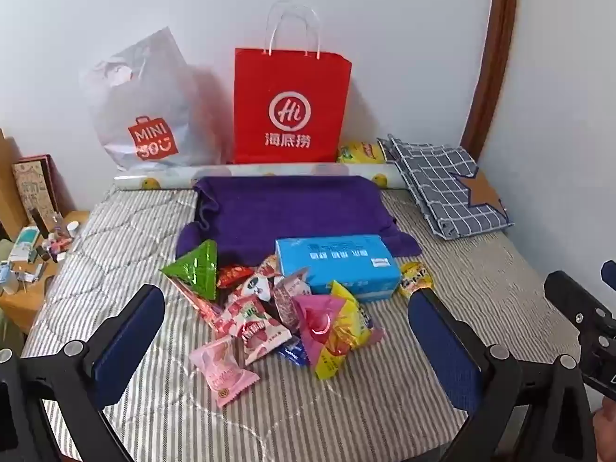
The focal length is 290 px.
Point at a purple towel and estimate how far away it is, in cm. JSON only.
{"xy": [246, 213], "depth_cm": 52.7}
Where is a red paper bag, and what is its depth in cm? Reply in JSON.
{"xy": [290, 95], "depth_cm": 54.1}
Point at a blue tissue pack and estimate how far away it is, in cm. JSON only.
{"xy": [360, 262], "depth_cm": 37.9}
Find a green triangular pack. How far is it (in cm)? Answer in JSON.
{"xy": [194, 268], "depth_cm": 35.4}
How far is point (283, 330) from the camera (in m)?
0.30
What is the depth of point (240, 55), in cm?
47.7
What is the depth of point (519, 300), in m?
0.39
